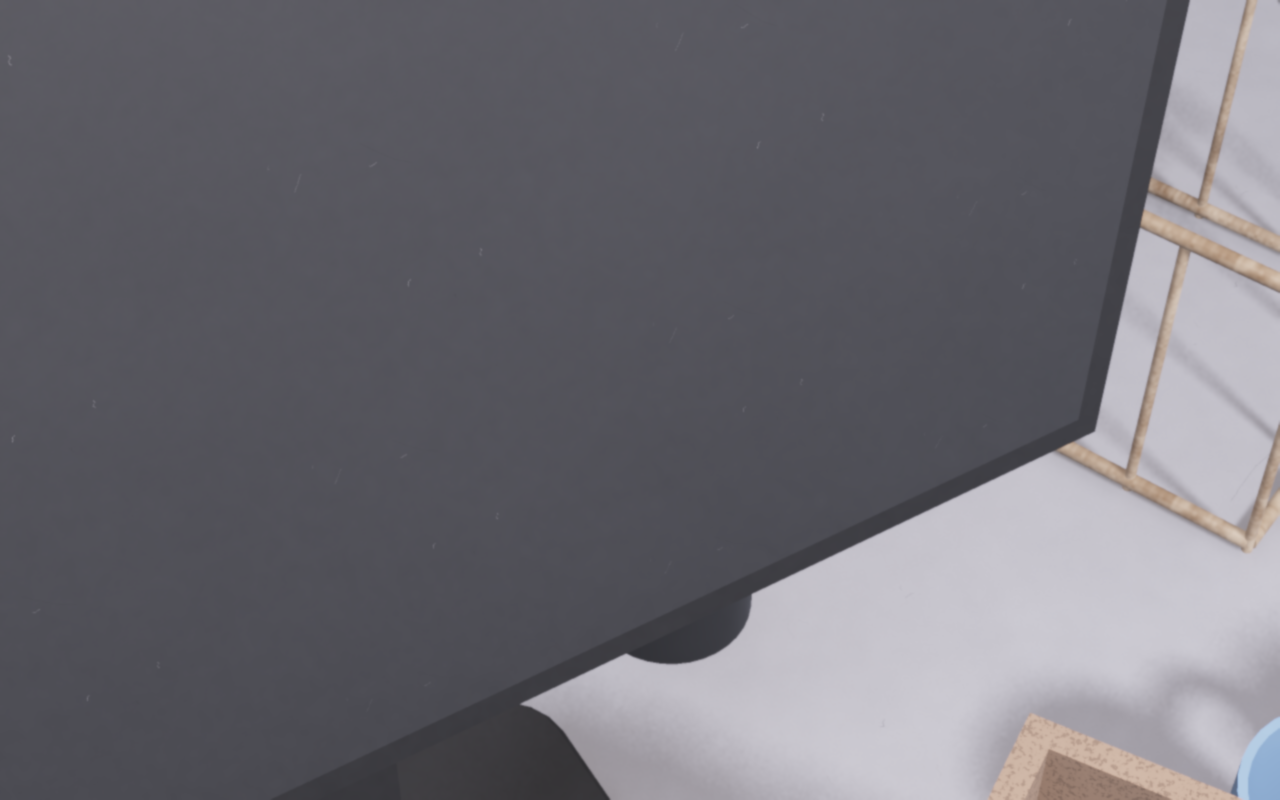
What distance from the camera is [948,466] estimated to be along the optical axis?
0.696m

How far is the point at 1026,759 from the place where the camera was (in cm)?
60.5

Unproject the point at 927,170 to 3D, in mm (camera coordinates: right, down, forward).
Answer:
(73, -58, 595)

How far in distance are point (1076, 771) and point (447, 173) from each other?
237mm

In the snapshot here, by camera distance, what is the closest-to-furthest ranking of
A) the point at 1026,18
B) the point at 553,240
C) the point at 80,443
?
the point at 80,443
the point at 553,240
the point at 1026,18

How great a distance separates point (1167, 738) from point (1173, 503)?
10.4 centimetres

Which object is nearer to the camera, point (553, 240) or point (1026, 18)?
point (553, 240)

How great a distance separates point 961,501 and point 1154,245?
17.1cm

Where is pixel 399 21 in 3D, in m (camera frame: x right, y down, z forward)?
(-0.048, -0.076, 0.469)

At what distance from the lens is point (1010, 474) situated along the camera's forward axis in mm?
899

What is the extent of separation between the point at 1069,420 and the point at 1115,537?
17.5cm

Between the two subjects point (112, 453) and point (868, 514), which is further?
point (868, 514)

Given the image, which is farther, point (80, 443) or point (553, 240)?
point (553, 240)

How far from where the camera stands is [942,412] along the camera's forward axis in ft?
2.212

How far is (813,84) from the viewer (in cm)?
54.9

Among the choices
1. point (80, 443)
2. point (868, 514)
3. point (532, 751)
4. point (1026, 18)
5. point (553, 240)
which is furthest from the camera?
point (532, 751)

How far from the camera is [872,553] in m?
0.872

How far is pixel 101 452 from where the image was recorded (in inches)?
19.87

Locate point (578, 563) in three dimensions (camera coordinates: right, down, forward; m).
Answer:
(-0.017, 0.044, 0.627)

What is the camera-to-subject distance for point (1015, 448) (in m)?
0.710

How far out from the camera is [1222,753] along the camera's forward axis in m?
0.812

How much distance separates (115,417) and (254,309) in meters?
0.038

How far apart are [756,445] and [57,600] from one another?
198 millimetres
